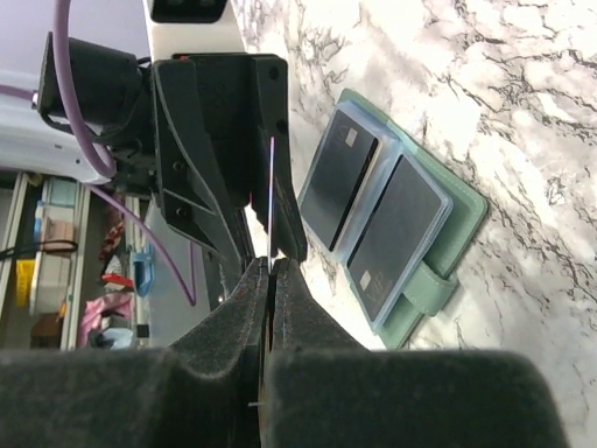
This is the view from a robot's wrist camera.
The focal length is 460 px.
Camera-to-surface at (538, 295) range in inches? roughly 7.6 in
Camera-to-surface at (543, 54) range in inches? roughly 7.8 in
Camera-to-surface at (435, 225) range in inches? roughly 8.9 in
Camera-to-surface at (56, 284) range in inches? roughly 88.7 in
Camera-to-surface at (529, 314) range in inches? roughly 7.7 in
Camera-to-surface at (238, 327) range in inches? roughly 3.6 in
In this picture, how far from the camera is the surface at (364, 5) in inches? roughly 13.0 in
